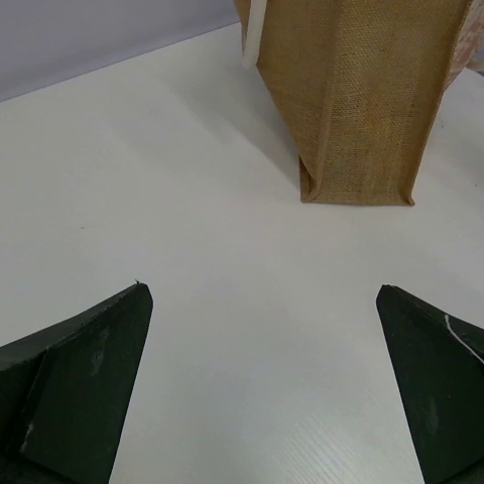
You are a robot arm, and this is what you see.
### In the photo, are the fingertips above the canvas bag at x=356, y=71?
No.

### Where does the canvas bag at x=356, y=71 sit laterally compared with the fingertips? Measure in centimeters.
8.3cm right.

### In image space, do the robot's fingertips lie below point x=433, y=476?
No.

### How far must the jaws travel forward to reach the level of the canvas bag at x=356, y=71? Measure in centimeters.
29.7cm.

